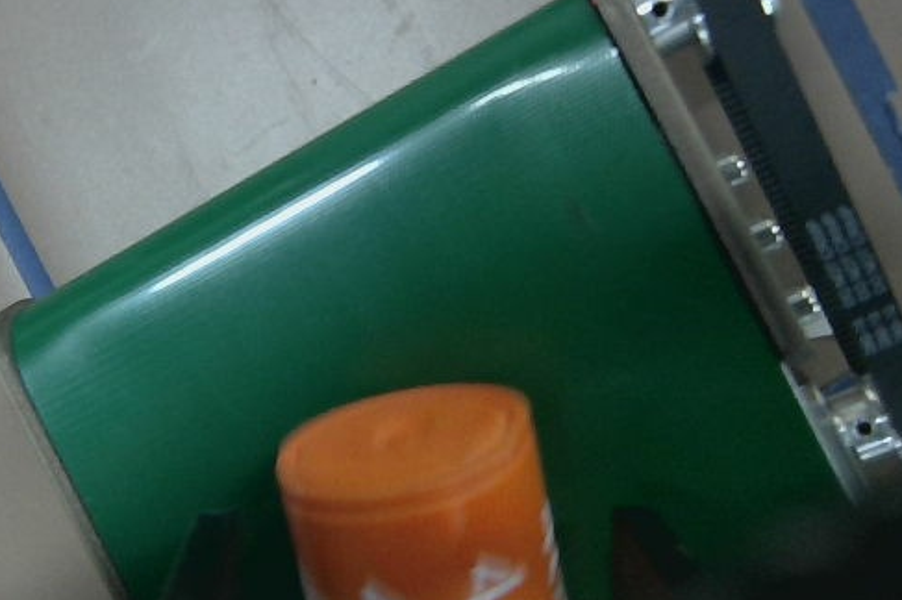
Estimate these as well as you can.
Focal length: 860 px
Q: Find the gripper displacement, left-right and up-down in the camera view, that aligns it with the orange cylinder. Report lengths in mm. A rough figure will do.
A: left: 2 millimeters, then up: 18 millimeters
